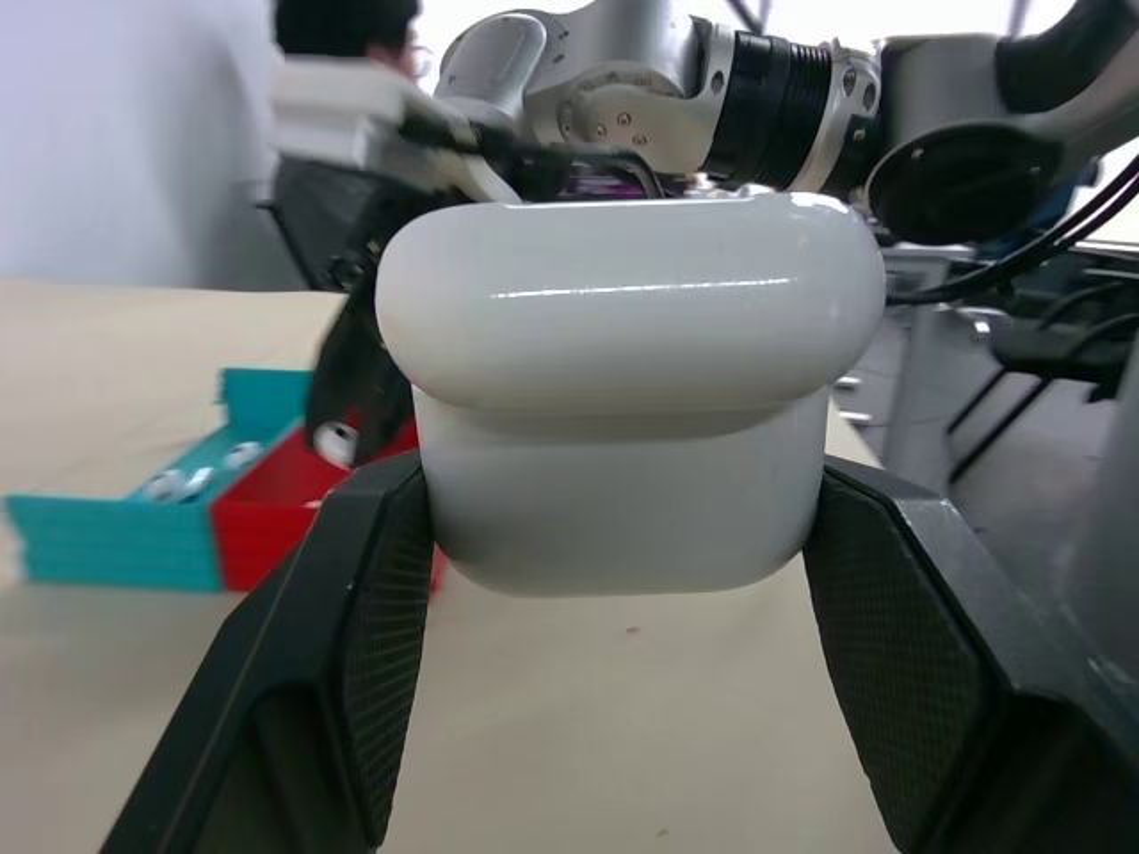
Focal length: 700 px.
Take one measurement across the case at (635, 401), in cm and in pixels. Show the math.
True size ≈ 4.8 cm
Endpoints: (627, 201), (643, 592)
Size in the image = √((643 - 627)² + (592 - 201)²) = 391 px
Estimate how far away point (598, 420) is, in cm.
8.0
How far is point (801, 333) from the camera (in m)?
0.070
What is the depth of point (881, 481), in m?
0.083
